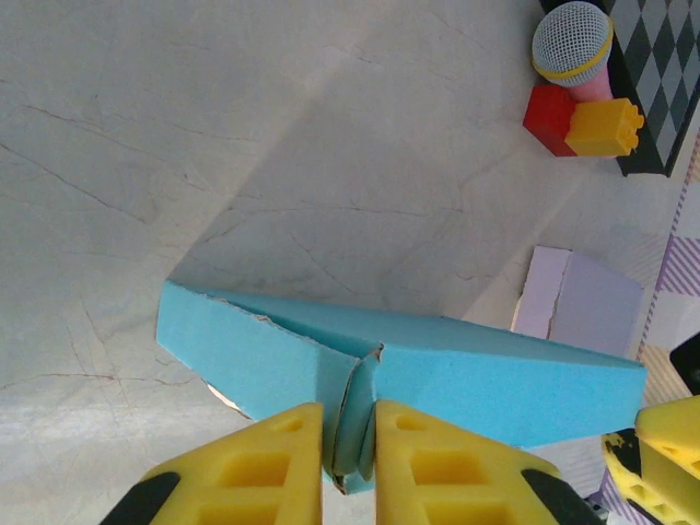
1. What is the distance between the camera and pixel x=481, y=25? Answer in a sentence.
The estimated depth of pixel x=481, y=25 from the camera is 28.5 cm.
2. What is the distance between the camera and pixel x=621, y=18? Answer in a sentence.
The estimated depth of pixel x=621, y=18 from the camera is 31.8 cm.
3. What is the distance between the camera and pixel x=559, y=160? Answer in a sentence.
The estimated depth of pixel x=559, y=160 from the camera is 37.9 cm.
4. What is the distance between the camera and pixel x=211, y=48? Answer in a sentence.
The estimated depth of pixel x=211, y=48 from the camera is 18.2 cm.
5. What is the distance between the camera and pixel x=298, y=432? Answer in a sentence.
The estimated depth of pixel x=298, y=432 from the camera is 7.6 cm.
